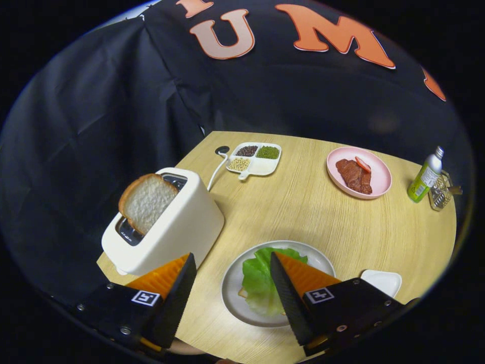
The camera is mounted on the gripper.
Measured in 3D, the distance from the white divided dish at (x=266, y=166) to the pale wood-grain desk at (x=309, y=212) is 0.197 metres.
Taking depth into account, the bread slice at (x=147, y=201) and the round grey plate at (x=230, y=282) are 0.211 metres apart.
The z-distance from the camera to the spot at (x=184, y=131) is 0.932 metres.
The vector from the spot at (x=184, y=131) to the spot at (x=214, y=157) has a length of 0.501 metres.
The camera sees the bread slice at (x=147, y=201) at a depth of 0.205 metres.
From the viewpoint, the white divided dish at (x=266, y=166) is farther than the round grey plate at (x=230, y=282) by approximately 0.232 metres.
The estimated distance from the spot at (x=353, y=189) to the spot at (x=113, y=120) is 1.040 metres.
